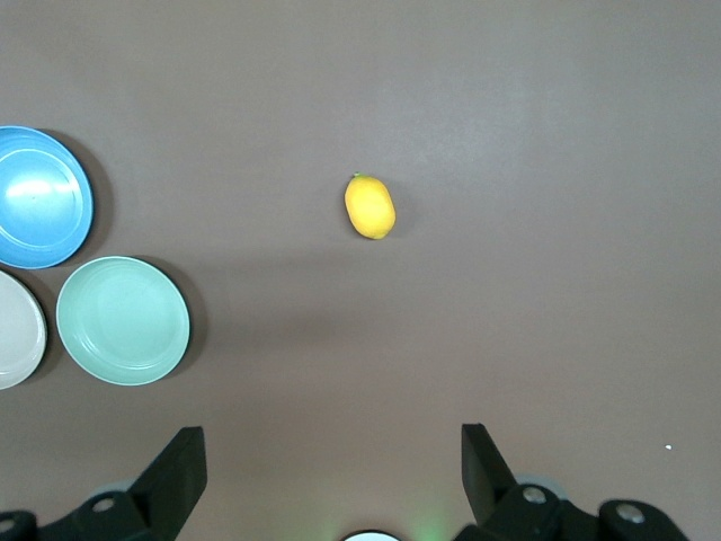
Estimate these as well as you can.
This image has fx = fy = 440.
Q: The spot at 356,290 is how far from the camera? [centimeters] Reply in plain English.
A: Roughly 63.4 cm from the viewpoint.
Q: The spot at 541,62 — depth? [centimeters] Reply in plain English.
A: It's about 56.4 cm away.
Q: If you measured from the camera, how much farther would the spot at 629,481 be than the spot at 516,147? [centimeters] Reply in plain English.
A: Just about 9.0 cm.
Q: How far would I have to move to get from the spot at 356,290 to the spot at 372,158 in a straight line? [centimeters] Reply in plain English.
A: About 18.7 cm, straight-line.
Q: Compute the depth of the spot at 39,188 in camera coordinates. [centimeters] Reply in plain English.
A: Depth: 61.4 cm.
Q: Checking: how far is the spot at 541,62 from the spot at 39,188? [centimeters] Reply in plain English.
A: Around 71.1 cm, point to point.
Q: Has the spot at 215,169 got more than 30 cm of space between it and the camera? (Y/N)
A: Y
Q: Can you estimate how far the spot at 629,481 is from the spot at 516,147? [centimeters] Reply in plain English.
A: approx 54.6 cm
